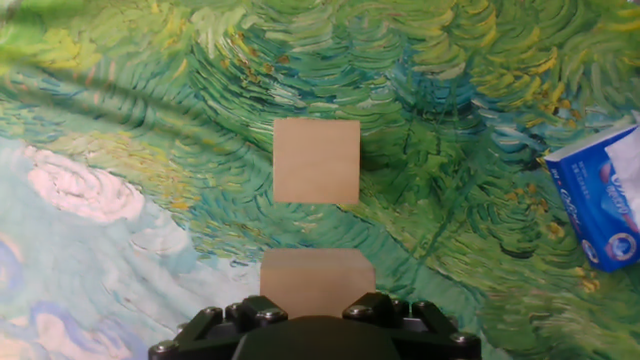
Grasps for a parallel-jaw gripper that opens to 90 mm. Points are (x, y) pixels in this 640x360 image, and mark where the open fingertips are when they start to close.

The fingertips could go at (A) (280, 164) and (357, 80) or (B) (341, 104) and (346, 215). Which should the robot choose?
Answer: B

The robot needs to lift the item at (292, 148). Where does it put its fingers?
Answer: [[264, 160], [371, 160]]

